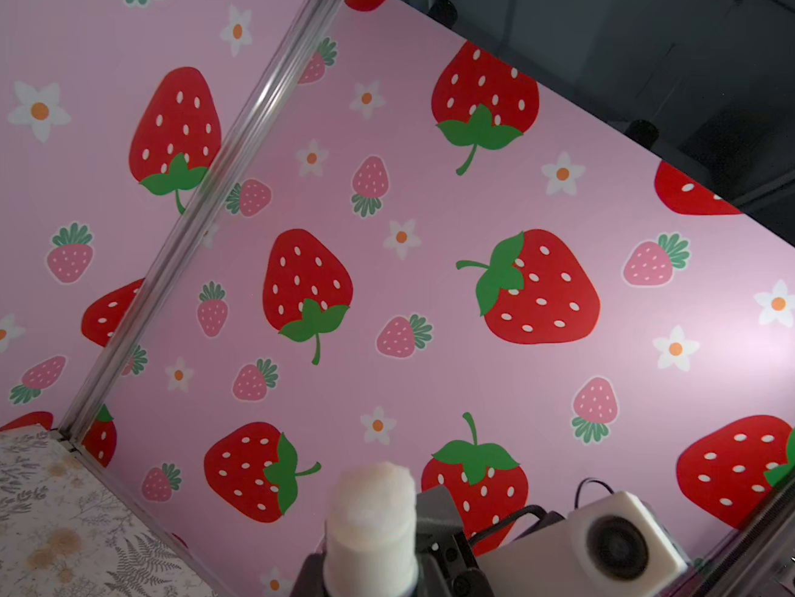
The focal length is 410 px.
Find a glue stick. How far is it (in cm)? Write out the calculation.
Location: (372, 568)
Edges: (323, 575), (417, 575)
Apparent size = 417 − 323 = 94 px
Real size ≈ 1.7 cm
Depth = focal length × real size / apparent size = 410 × 1.7 / 94 = 7.4 cm
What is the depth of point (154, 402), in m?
0.76
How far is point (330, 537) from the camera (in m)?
0.07
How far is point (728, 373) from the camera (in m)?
0.58
